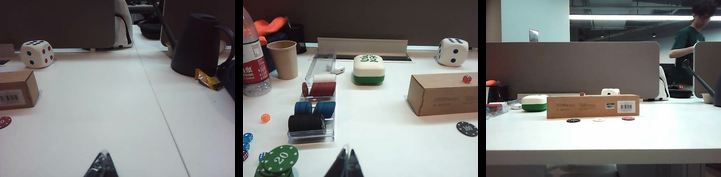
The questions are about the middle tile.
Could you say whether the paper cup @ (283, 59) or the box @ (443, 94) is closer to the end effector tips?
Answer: box
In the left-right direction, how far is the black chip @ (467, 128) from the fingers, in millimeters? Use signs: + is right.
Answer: +207
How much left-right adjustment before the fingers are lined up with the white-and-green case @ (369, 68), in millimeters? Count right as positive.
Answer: +20
